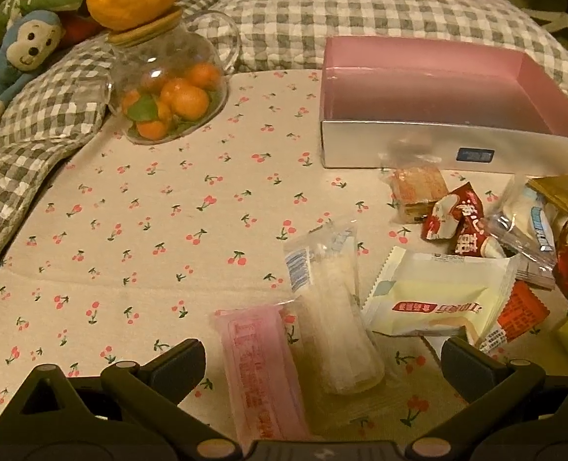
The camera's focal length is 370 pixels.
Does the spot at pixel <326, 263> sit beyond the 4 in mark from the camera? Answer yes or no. yes
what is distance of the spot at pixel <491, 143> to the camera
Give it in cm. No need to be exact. 25 cm.
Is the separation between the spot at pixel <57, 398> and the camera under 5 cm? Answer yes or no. no
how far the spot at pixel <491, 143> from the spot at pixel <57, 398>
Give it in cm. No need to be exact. It's about 31 cm.
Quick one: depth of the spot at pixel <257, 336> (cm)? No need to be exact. Roughly 19 cm from the viewpoint.
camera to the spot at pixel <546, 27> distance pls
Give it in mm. That's 1220 mm.
